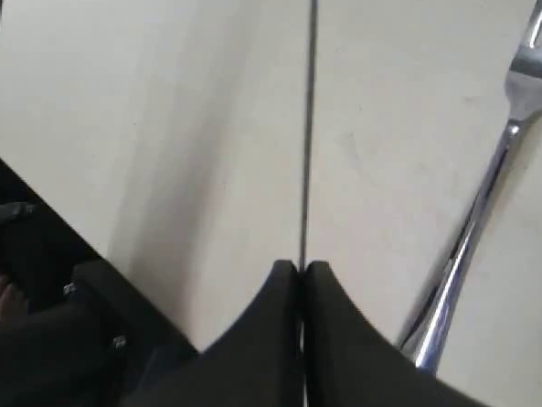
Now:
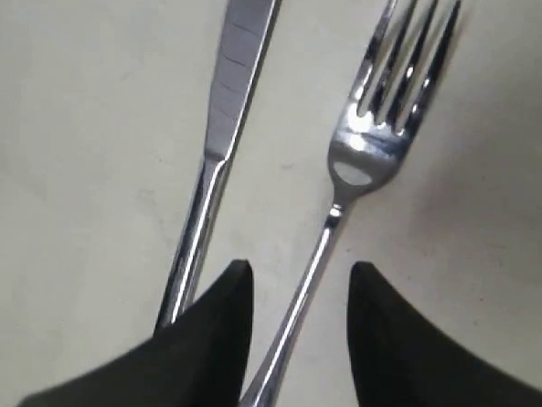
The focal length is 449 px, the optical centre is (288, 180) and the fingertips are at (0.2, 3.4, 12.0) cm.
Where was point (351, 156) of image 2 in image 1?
[528, 82]
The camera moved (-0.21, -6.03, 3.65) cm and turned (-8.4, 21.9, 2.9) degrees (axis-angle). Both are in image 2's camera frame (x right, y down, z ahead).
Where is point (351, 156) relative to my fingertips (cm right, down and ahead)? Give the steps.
Same point in image 1: (528, 82)
Lens distortion: small
Without the rotation = (528, 82) rotated by (8.4, -21.9, -2.9) degrees = (336, 18)
Parallax in y = 18 − 156 = -138 px
Pixels from centre = 18 − 180 = -162 px
Depth = (focal length × move down − pixels from centre × move ahead) ÷ parallax = (449 × (-6.03) − (-162) × 3.65) ÷ (-138) = (-2707.47 − (-591.3)) ÷ (-138) = -2116.17 ÷ (-138) = 15.3 cm
Right of the camera = (x − centre x) × depth ÷ focal length = (351 − 288) × 15.3 ÷ 449 = 2.1 cm
Down from the camera = (y − centre y) × depth ÷ focal length = (156 − 180) × 15.3 ÷ 449 = -0.8 cm
From the fingertips = (right, down, depth) − fingertips = (2.1, -0.8, 15.3) − (0.2, 3.4, 12.0) = (1.9, -4.2, 3.3) cm
Between the fingers? no
